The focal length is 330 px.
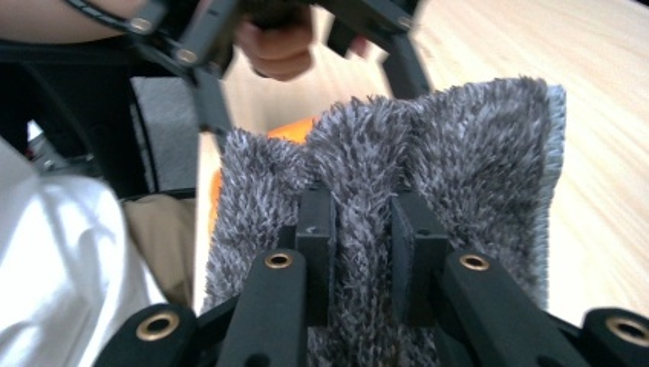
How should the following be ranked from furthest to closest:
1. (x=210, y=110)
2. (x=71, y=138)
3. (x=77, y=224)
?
(x=71, y=138) > (x=77, y=224) > (x=210, y=110)

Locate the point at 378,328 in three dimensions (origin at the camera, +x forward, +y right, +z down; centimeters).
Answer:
(8.7, 1.4, 3.8)

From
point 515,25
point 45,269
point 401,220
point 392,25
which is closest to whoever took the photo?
point 401,220

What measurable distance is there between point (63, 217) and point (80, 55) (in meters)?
0.168

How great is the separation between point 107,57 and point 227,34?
0.843ft

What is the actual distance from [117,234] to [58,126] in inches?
44.46

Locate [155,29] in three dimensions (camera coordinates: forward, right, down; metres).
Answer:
(0.149, -0.076, -0.069)

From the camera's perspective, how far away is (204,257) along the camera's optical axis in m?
0.226

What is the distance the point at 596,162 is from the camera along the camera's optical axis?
10.64 inches

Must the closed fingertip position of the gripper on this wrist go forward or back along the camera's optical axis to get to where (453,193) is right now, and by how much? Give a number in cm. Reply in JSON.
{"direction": "back", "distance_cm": 1.9}

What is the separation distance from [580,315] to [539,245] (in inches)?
5.28

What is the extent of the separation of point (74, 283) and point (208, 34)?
0.214 m

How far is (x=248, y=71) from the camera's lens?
382mm

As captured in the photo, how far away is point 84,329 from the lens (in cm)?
24.2

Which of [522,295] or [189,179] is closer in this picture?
[522,295]

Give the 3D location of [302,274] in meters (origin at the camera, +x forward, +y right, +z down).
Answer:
(0.064, -0.004, 0.017)

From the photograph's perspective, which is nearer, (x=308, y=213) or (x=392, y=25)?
(x=308, y=213)

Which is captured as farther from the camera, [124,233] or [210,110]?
[124,233]

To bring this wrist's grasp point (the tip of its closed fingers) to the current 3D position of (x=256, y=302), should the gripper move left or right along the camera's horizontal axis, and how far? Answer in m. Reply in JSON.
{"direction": "left", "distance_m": 0.020}

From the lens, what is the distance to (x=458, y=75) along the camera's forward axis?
14.20 inches

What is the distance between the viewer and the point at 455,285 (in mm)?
63

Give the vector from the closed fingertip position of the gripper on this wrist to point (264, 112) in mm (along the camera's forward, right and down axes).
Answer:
(217, -69, -77)

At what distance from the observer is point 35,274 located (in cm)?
22.8

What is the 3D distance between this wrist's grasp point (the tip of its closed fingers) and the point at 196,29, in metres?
0.101

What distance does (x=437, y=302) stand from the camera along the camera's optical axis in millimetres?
71

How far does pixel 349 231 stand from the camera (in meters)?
0.087

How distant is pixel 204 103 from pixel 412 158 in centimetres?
8.8
